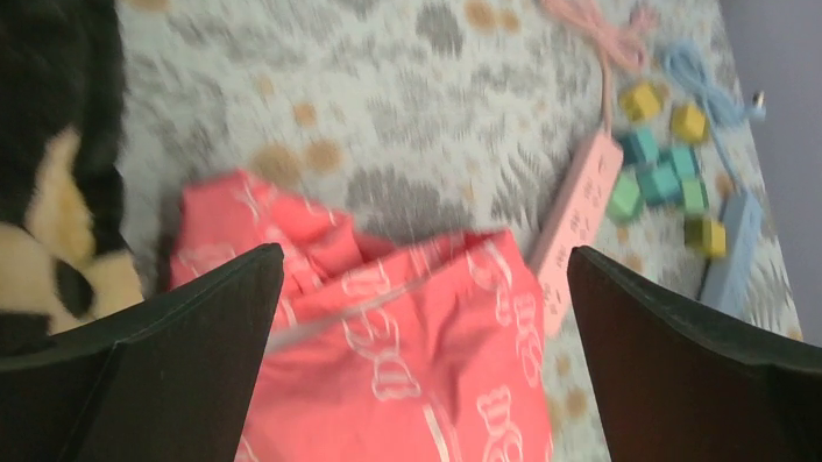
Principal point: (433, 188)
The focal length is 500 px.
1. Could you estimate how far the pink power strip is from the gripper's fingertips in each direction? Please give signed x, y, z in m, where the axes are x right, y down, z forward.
0.145, 0.008, 0.349
